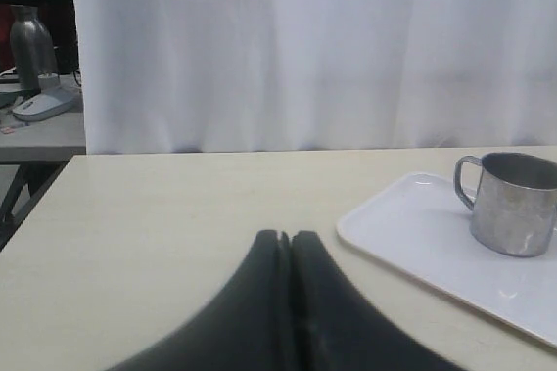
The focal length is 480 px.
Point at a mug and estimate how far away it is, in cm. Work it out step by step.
Pixel: (515, 208)
Edges: (454, 183), (556, 217)
Size in pixels = √((556 - 454)² + (217 - 183)²) = 108 px
Actual size ≈ 11.2 cm
Distance from the camera = focal length × actual size / size in pixels = 480 × 11.2 / 108 = 49.8 cm
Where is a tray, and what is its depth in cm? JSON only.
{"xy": [552, 296], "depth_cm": 43.9}
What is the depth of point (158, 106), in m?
0.681
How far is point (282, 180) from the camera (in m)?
0.644
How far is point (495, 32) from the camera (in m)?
0.659
